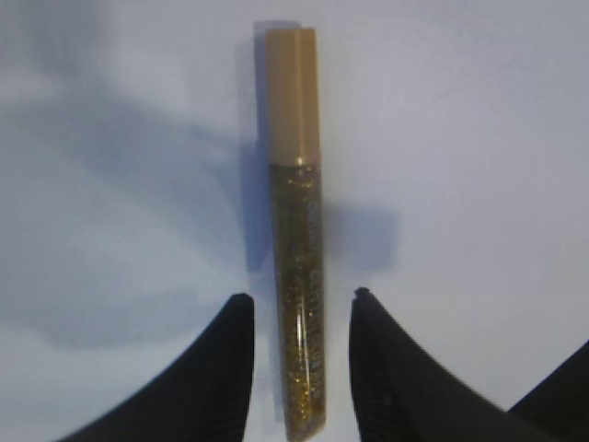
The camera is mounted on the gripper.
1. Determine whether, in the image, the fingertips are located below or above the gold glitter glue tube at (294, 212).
below
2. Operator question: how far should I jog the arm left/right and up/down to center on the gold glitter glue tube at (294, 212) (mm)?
left by 2mm / up by 28mm
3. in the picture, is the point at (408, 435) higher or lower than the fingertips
lower
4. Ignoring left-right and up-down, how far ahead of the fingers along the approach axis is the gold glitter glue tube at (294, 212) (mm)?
~12mm
